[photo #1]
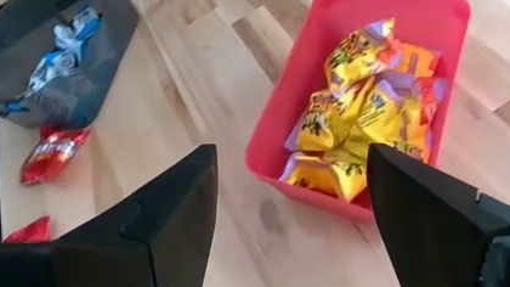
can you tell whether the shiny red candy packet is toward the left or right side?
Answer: left
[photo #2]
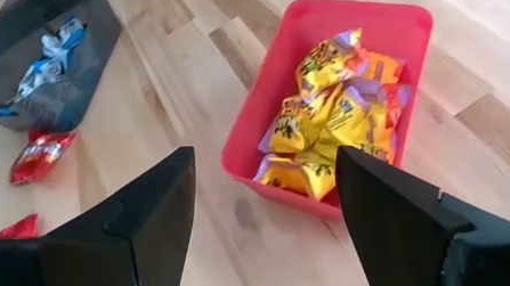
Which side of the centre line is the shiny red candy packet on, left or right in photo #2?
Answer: left
